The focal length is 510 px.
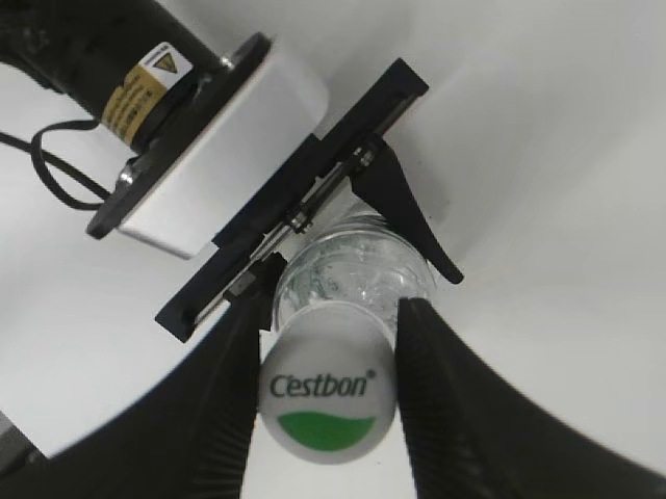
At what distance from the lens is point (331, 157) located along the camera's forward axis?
0.766 ft

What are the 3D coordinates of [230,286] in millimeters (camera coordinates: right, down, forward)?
(-53, 29, 260)

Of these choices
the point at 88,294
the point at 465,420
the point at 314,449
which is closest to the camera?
the point at 465,420

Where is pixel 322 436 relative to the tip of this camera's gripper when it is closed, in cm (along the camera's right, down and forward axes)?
(-0.2, 2.0, -0.8)

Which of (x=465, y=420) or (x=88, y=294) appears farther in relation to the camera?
(x=88, y=294)

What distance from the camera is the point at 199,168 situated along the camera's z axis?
0.155 m

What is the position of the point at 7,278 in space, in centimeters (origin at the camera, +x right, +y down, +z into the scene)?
(-21.4, 3.1, 33.6)

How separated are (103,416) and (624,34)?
0.387 meters

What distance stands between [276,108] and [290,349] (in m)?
0.074

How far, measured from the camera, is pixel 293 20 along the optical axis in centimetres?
30.6

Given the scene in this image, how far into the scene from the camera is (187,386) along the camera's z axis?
8.2cm

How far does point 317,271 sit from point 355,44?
177mm

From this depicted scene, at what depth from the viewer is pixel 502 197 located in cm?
29.8

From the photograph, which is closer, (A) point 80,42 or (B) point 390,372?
(B) point 390,372

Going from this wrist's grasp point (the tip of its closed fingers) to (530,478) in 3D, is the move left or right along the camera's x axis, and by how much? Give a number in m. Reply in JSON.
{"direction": "right", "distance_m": 0.023}

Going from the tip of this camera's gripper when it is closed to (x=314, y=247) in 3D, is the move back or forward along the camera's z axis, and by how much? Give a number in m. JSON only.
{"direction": "forward", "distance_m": 0.067}

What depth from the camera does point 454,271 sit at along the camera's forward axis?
10.45 inches

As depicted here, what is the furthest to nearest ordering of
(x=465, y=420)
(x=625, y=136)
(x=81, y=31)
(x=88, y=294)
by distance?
(x=88, y=294), (x=625, y=136), (x=81, y=31), (x=465, y=420)

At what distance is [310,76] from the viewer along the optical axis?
158 mm

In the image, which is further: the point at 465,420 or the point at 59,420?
the point at 59,420

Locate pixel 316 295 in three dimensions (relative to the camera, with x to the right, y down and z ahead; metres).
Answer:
(-0.006, 0.022, 0.174)

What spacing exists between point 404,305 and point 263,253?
0.157 m

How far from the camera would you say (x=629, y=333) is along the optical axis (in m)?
0.293

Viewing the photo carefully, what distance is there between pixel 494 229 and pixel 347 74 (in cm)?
12.7

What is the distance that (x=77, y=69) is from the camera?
21.5 centimetres

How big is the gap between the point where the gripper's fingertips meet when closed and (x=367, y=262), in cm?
6.1

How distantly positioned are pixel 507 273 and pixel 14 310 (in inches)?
12.42
